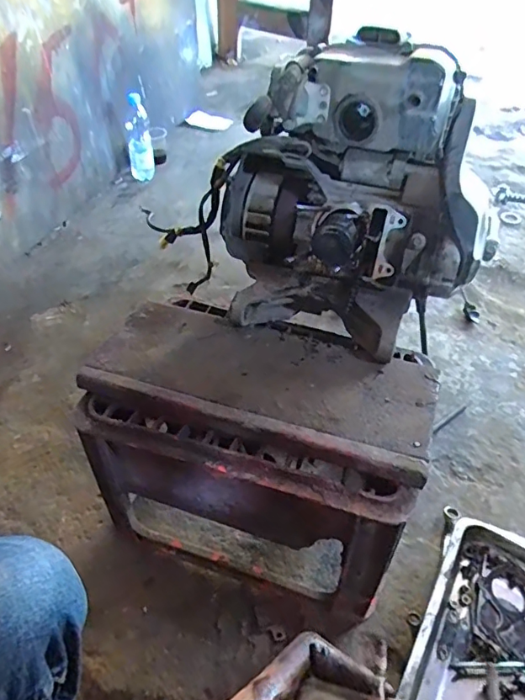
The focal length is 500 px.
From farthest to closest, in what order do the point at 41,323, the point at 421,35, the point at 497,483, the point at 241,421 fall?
the point at 421,35 → the point at 41,323 → the point at 497,483 → the point at 241,421

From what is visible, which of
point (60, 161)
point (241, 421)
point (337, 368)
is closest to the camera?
point (241, 421)

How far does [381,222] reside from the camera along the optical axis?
625 mm

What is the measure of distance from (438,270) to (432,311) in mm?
550

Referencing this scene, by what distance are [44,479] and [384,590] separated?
56.4 cm

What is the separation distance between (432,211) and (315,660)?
50.8cm

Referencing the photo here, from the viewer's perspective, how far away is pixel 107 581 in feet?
2.42

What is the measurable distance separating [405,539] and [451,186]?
525 millimetres

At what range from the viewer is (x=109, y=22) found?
127.2 centimetres

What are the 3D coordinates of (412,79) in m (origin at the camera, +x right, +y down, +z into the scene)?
(0.174, -0.313, 0.576)

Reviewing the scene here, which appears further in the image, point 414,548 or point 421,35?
point 421,35

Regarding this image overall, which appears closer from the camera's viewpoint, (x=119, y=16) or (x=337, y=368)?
(x=337, y=368)

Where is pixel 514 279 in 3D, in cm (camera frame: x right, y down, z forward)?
(61.3, -17.1, 121.1)

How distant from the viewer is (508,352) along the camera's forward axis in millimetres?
1049

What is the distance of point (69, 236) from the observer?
142.1 centimetres

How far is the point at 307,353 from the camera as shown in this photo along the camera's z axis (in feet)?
2.12

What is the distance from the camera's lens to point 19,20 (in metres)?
0.98

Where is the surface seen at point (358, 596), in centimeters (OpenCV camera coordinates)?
(12.3, 31.5, 63.5)

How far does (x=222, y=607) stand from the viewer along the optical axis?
2.348 feet

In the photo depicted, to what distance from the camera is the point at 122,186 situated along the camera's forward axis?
1.51 metres

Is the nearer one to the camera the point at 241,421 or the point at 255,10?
the point at 241,421

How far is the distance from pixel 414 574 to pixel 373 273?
1.455 feet

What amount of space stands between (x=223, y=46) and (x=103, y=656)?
2194mm
